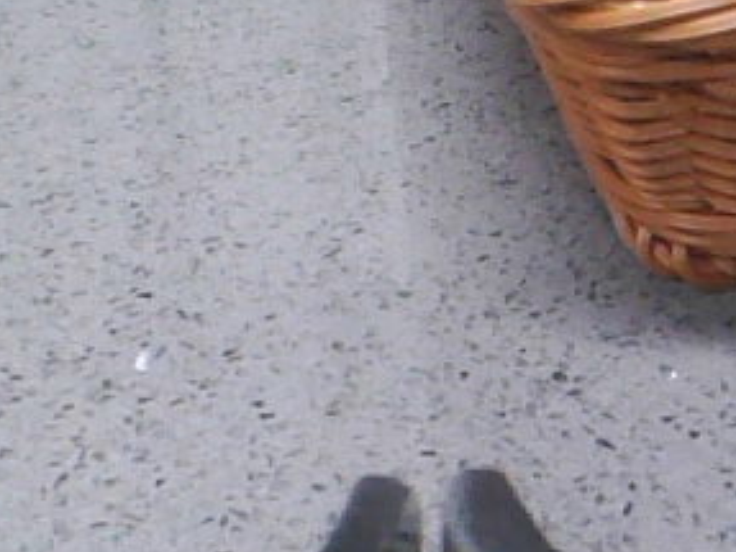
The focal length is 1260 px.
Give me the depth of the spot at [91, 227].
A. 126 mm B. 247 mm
B. 247 mm
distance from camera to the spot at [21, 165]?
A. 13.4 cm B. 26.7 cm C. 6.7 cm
B. 26.7 cm
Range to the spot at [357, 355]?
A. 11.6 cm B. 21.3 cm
B. 21.3 cm
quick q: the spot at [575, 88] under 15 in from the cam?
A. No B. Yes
B. Yes
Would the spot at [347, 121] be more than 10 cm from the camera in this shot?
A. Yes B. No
A. Yes
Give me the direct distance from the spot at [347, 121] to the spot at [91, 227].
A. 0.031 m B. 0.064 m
B. 0.064 m
